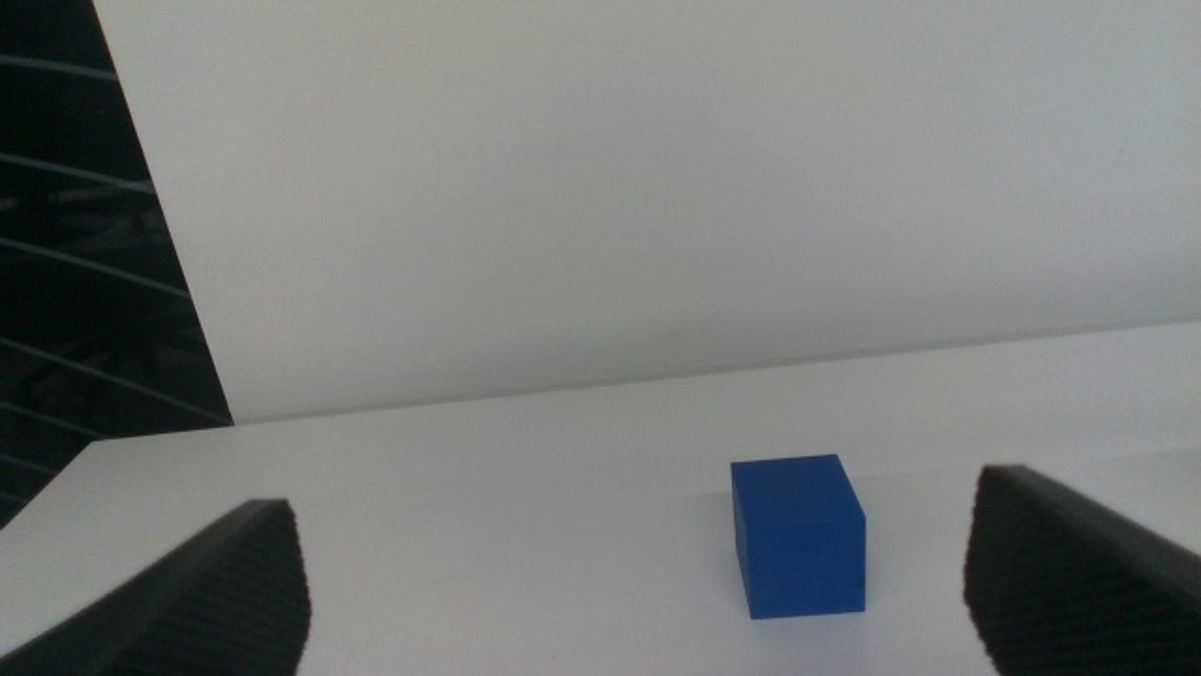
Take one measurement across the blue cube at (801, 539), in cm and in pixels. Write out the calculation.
Real size ≈ 6.7 cm
Opposite edges: (795, 459), (807, 614)
Size in the image = sqrt((807 - 795)^2 + (614 - 459)^2) = 155 px
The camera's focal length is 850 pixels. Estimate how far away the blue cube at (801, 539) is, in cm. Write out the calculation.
Distance from the camera = focal length * real size / size in the image = 850 * 6.7 / 155 = 36.7 cm
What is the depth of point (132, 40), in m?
0.542
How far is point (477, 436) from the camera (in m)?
0.553
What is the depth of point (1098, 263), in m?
0.623
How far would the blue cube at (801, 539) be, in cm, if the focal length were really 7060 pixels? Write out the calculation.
Distance from the camera = focal length * real size / size in the image = 7060 * 6.7 / 155 = 305.2 cm
